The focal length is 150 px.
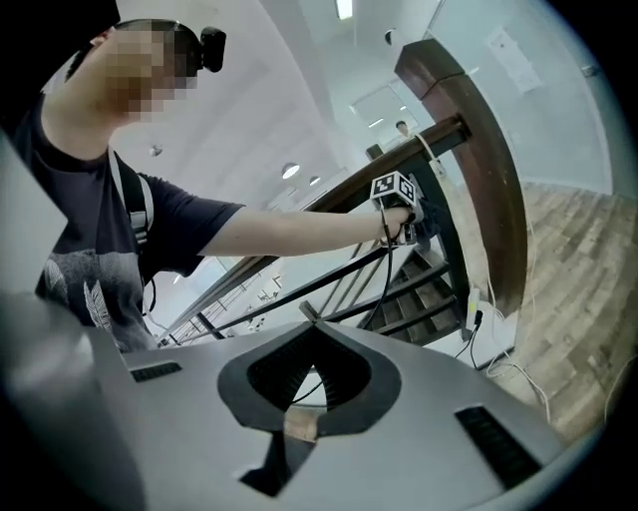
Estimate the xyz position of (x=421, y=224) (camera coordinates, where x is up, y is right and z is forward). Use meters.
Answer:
(0.077, 0.303, 0.387)

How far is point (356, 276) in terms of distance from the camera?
6.958ft

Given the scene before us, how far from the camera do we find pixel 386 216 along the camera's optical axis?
1.083ft

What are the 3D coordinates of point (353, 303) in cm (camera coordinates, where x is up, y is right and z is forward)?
(-83.3, 55.4, 223.4)

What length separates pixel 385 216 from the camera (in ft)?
1.085

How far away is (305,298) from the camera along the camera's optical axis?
250.1cm

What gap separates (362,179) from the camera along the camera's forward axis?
1.293 ft

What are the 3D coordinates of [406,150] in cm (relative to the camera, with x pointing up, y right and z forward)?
(27.8, 24.6, 33.8)

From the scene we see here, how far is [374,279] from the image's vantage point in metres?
2.039

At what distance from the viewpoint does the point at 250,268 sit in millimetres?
586

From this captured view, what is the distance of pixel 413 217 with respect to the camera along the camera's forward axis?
32.6cm

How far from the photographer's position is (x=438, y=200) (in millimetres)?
388
